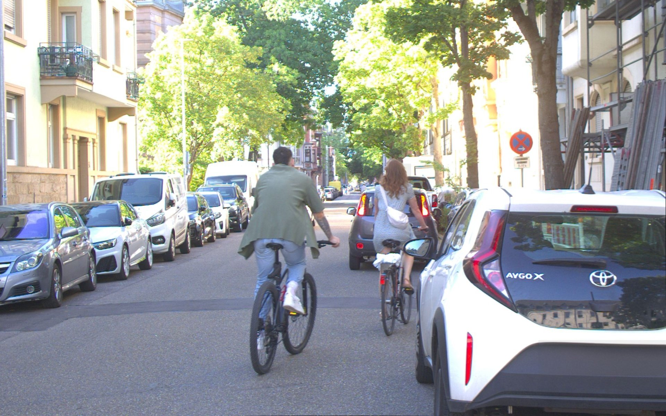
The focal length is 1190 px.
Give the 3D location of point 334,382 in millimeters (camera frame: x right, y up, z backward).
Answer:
(29, -1396, -9311)

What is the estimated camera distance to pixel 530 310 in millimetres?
6194

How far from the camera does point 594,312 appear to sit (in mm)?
6205

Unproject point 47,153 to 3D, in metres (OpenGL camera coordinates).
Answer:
(-7.65, 1.36, -32.08)

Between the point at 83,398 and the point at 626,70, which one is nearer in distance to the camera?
the point at 83,398

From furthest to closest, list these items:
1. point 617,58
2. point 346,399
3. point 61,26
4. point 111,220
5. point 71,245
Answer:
point 61,26 > point 617,58 > point 111,220 > point 71,245 > point 346,399

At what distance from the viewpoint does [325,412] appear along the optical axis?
26.3 ft

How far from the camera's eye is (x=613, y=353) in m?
6.18

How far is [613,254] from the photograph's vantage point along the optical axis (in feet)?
20.4

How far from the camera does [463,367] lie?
6.29 metres

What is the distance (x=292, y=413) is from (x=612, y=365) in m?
2.56

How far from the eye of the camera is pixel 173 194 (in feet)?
86.7

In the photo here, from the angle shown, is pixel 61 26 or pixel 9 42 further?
pixel 61 26

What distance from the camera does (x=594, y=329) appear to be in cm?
621

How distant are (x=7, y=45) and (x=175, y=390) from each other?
2137cm

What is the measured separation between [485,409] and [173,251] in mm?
20063

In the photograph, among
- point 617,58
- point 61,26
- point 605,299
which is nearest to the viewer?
point 605,299

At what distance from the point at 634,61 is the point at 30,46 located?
15.1 metres

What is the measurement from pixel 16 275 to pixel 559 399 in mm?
10431

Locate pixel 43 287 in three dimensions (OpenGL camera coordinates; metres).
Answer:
(-3.73, -1.08, -15.41)

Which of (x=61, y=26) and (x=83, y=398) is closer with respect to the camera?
(x=83, y=398)

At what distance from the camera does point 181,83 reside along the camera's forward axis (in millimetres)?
63734

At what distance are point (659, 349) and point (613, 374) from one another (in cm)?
27
